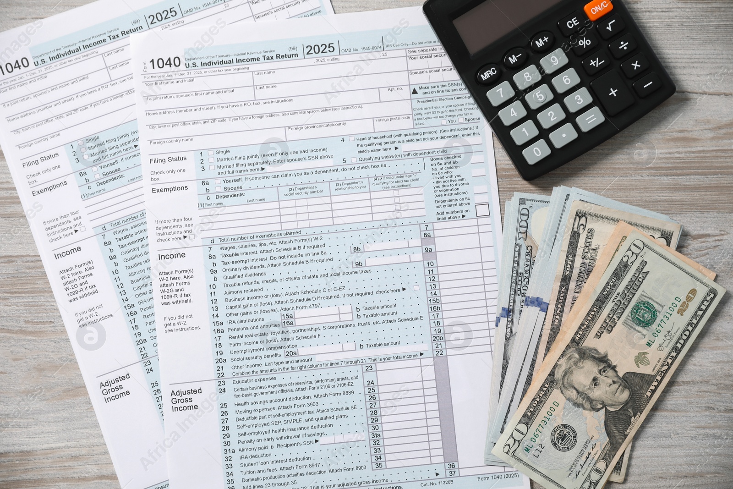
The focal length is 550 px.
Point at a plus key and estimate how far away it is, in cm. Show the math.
Position in the image: (613, 92)
Edges: (599, 76), (625, 108)
Size in the image = sqrt((625 - 599)^2 + (108 - 76)^2) = 41 px
Actual size: about 2.3 cm
Depth = focal length * actual size / size in the image = 550 * 2.3 / 41 = 30.9 cm
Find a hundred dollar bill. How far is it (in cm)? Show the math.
Position in the image: (513, 285)
Edges: (484, 461), (528, 195)
Size in the image = sqrt((528 - 484)^2 + (461 - 195)^2) = 270 px
Actual size: about 16.0 cm
Depth = focal length * actual size / size in the image = 550 * 16.0 / 270 = 32.6 cm
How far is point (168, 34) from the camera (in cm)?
33.6
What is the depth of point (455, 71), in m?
0.335
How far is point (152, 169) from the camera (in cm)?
33.3
